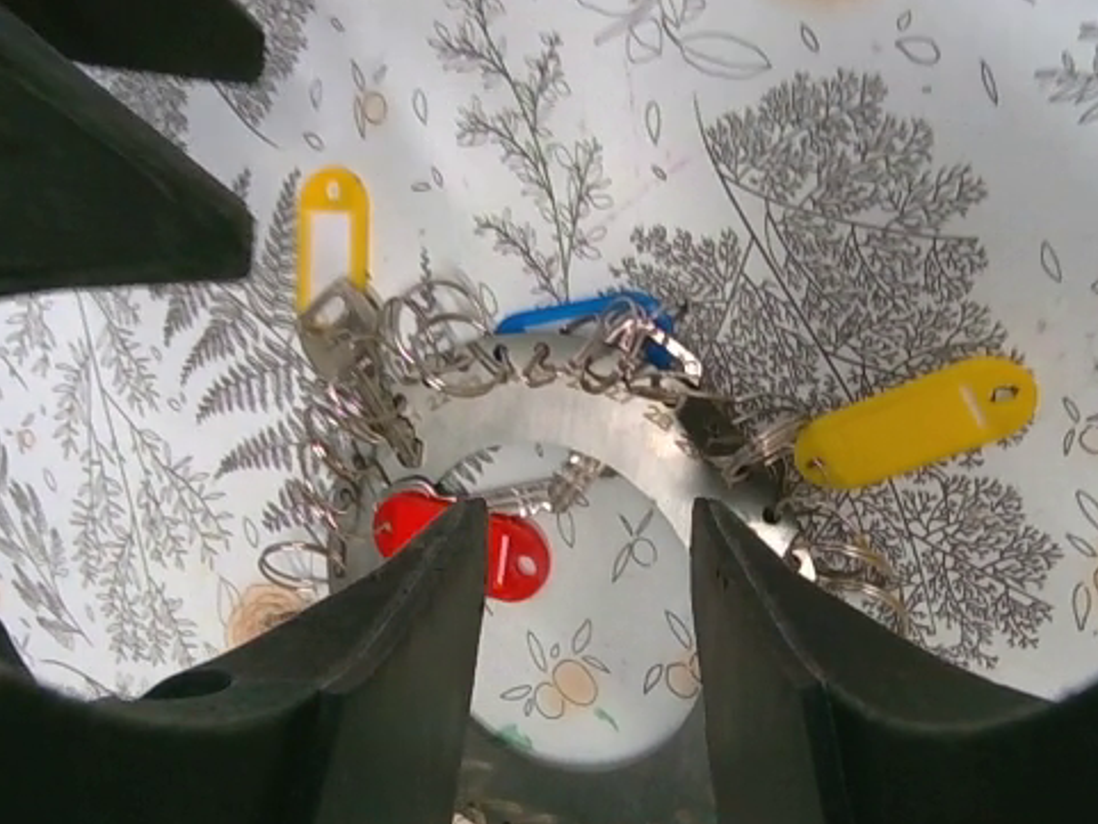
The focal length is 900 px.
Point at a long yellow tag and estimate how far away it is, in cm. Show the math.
Position in the image: (332, 222)
Opposite edges: (331, 282), (334, 168)
Size in the image = √((334 − 331)² + (282 − 168)²) = 114 px
Physical size ≈ 3.0 cm
Distance = focal length × physical size / size in the image = 900 × 3.0 / 114 = 23.7 cm
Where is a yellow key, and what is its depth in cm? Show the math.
Position in the image: (975, 402)
Opposite edges: (796, 465), (1035, 381)
Size in the image = √((1035 − 796)² + (465 − 381)²) = 253 px
Physical size ≈ 4.9 cm
Distance = focal length × physical size / size in the image = 900 × 4.9 / 253 = 17.4 cm
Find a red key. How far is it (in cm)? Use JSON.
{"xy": [519, 562], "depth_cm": 23.0}
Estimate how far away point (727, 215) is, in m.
0.20
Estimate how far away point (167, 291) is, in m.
0.27
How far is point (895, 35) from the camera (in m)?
0.18
